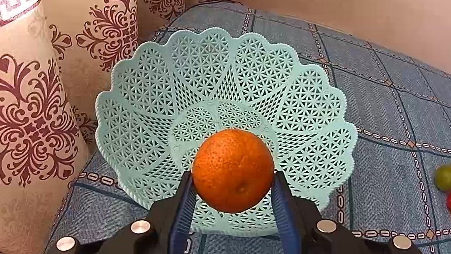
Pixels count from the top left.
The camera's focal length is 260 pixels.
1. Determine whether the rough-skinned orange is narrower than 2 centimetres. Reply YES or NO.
NO
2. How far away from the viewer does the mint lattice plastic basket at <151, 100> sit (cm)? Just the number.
24.3
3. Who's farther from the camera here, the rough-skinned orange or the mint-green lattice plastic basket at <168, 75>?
mint-green lattice plastic basket
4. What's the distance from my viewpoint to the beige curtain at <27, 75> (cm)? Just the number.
14.4
